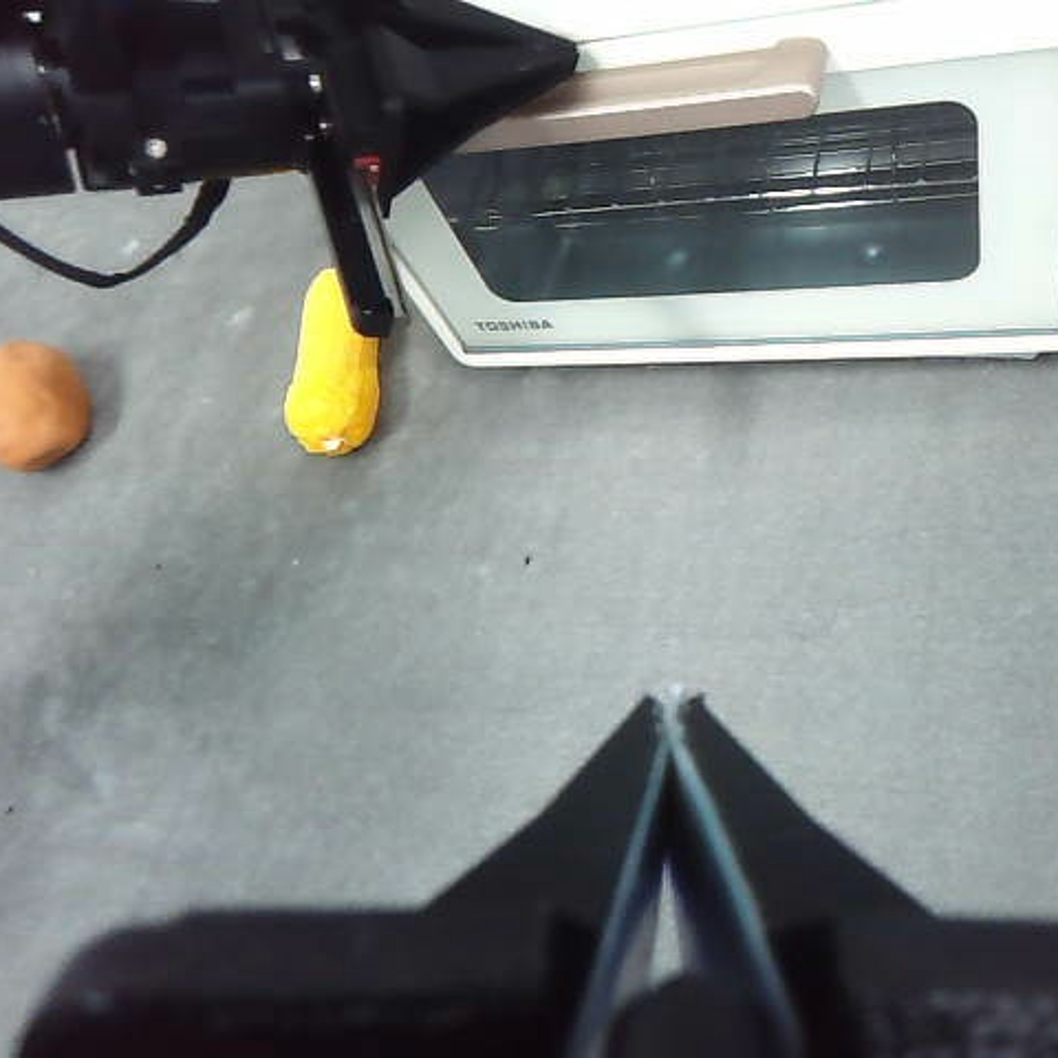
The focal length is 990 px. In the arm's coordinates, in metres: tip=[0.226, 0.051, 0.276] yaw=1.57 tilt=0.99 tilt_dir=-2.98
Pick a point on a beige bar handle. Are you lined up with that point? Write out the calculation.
Beige bar handle: pixel (772, 82)
Where the gripper would land, going straight down: (847, 1018)
Error right in the image ≈ 0.014 m (measured in the arm's xy plane; from this camera angle, the point appears left of the landing spot)
Error up in the image ≈ 0.241 m
Image right, in the arm's axes = (cos(yaw), sin(yaw)) = (cos(1.57), sin(1.57)) = (0.001, 1.000)
Image up, in the arm's axes = (-sin(yaw), cos(yaw)) = (-1.000, 0.001)
Move = error right × image right + error up × image up = 0.014 × (0.001, 1.000) + 0.241 × (-1.000, 0.001) = (-0.241, 0.014) m
Target = tip + move = (0.226, 0.051) + (-0.241, 0.014) = (-0.015, 0.065) m
Length of the move = √((-0.241)² + 0.014²) = 0.241 m
Lined up (within 0.02 m)? 0.241 ≥ 0.02, so no
